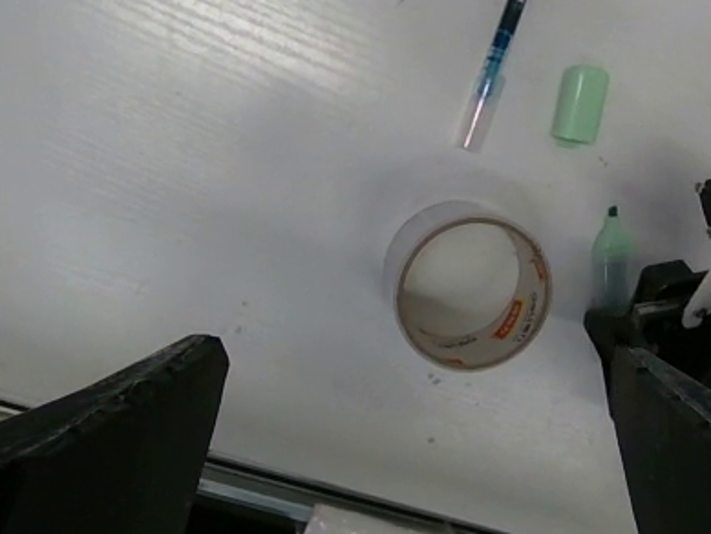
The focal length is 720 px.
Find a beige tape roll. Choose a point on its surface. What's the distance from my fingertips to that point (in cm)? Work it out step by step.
Where the fingertips would meet: at (413, 355), depth ≈ 14.9 cm
Beige tape roll: at (481, 346), depth ≈ 40.6 cm
Forward = object depth − fingertip depth = 40.6 − 14.9 = 25.7 cm
Right of the fingertips ≈ 2.8 cm
Down from the fingertips ≈ 2.3 cm
Total distance = √(forward² + right² + down²) = √(25.7² + 2.8² + 2.3²) = 26.0 cm
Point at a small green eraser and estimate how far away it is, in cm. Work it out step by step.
Pixel: (585, 81)
Opposite edges: (572, 142), (588, 67)
Apparent size = √((588 − 572)² + (142 − 67)²) = 77 px
Actual size ≈ 4.1 cm
Depth = focal length × actual size ÷ apparent size = 720 × 4.1 ÷ 77 = 38.3 cm
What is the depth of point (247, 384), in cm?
40.7
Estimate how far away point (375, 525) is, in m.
0.440
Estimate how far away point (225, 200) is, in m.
0.380
